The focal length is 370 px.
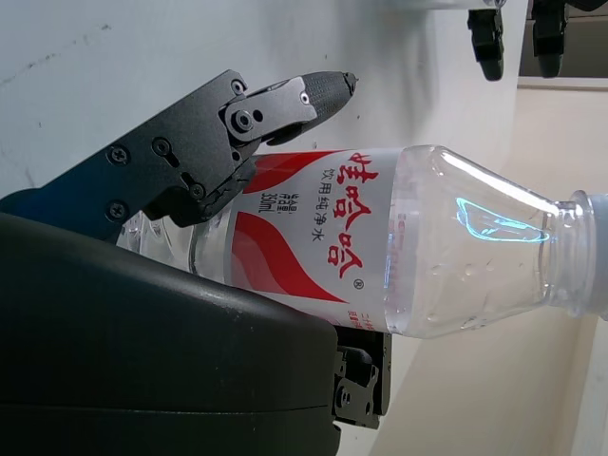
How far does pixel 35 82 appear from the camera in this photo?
0.121m

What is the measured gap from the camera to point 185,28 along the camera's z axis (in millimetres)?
160

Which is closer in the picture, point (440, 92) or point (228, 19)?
point (228, 19)

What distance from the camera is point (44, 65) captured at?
122 mm

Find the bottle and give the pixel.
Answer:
[379,257]

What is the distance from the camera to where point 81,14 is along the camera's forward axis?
0.418 ft

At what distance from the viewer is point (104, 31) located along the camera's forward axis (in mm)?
135

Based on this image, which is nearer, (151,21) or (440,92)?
(151,21)

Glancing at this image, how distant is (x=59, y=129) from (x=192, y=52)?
2.63 inches

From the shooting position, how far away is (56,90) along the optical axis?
0.414ft

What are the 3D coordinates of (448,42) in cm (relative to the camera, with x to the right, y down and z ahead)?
(15.4, -21.0, 41.6)

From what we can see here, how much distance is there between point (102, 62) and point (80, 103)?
0.018m

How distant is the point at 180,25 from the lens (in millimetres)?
158

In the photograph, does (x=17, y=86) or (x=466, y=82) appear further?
(x=466, y=82)

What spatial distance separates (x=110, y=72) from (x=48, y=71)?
0.021 m

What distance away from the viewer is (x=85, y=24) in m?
0.129

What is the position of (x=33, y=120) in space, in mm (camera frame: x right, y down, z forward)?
(-92, -36, 122)

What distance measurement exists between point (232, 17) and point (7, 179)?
0.395 ft
